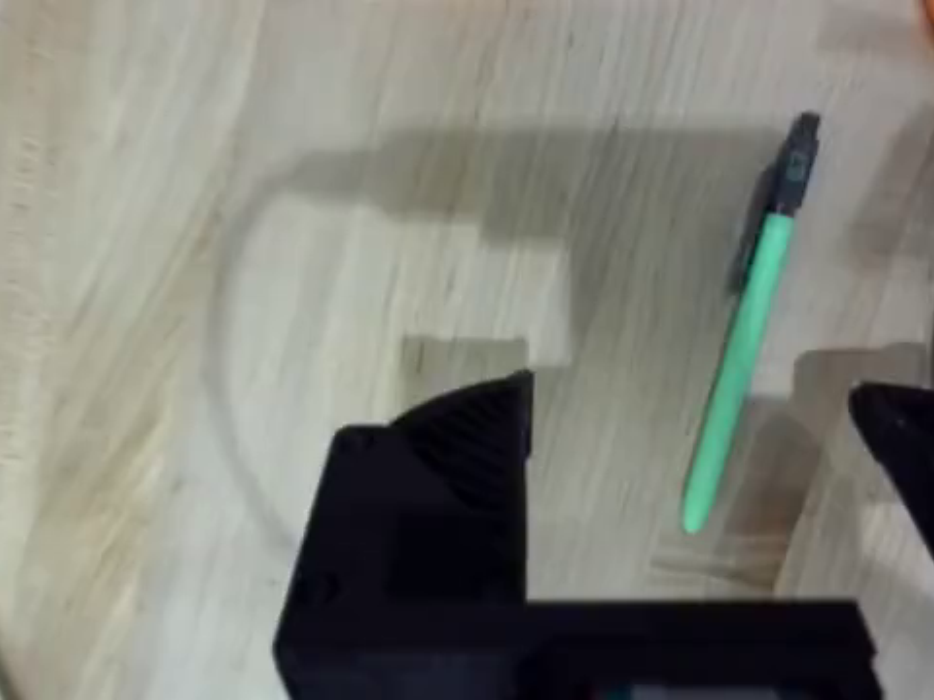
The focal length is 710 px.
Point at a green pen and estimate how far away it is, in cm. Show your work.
Position in the image: (742, 350)
Edges: (683, 528), (803, 114)
Size in pixels = sqrt((803 - 683)^2 + (528 - 114)^2) = 431 px
Physical size: about 14.7 cm
Depth = focal length * physical size / size in pixels = 710 * 14.7 / 431 = 24.2 cm
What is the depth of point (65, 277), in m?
0.256
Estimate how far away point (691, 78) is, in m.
0.239
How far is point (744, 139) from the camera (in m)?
0.240
